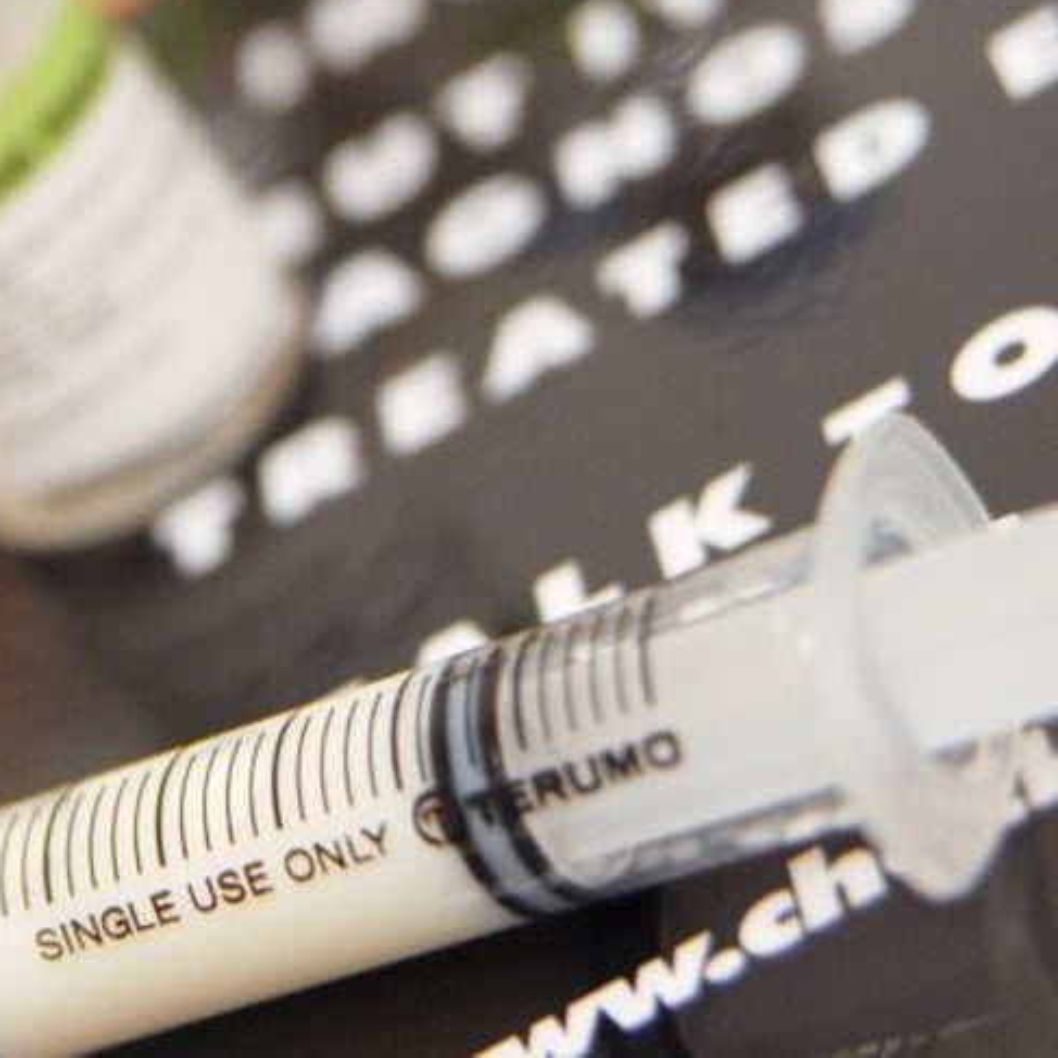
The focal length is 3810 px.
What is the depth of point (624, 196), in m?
0.246
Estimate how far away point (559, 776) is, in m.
0.202
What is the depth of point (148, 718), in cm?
23.8
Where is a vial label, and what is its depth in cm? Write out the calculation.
Position in the image: (61, 272)
Opposite edges: (61, 3), (79, 485)
Apparent span = √((79 − 61)² + (485 − 3)²) = 482 px
Actual span ≈ 3.1 cm
Distance = focal length × actual span / apparent span = 3810 × 3.1 / 482 = 24.5 cm
